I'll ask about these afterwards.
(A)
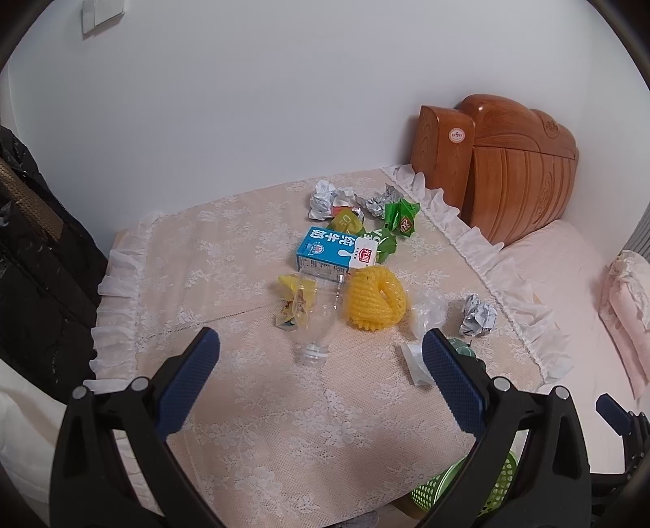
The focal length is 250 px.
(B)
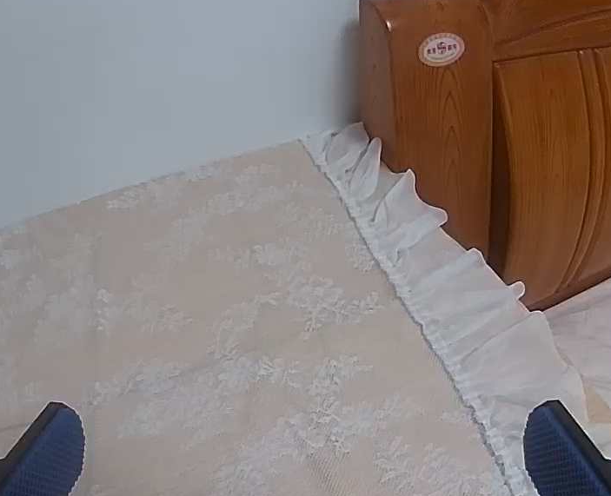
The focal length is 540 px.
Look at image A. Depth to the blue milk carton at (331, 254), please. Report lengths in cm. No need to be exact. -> 34 centimetres
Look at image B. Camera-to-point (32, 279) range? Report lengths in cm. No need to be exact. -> 52 centimetres
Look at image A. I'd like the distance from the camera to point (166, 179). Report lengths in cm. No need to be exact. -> 42 centimetres
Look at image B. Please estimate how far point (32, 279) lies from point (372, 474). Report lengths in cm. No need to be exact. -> 40 centimetres
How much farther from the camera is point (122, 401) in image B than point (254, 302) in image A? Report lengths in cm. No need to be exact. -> 7 centimetres
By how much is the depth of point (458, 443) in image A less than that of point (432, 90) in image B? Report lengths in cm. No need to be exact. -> 37 centimetres
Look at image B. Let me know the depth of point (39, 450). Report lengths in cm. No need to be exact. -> 9 centimetres
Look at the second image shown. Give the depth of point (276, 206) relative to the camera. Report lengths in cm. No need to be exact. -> 58 centimetres
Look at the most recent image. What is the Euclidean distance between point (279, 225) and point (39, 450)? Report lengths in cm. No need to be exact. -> 48 centimetres
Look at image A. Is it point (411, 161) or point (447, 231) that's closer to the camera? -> point (447, 231)
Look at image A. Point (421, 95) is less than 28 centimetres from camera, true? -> no
